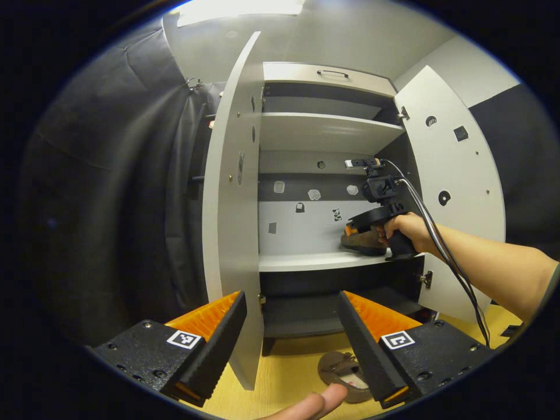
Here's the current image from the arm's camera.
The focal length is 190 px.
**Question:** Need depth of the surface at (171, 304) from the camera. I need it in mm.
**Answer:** 572

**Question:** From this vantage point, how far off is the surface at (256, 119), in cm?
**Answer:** 37.5

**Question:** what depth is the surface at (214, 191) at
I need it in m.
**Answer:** 0.155

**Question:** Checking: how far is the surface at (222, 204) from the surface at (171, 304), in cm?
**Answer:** 71.4

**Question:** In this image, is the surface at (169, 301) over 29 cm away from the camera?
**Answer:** yes

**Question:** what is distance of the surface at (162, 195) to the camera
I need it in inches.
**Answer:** 25.9

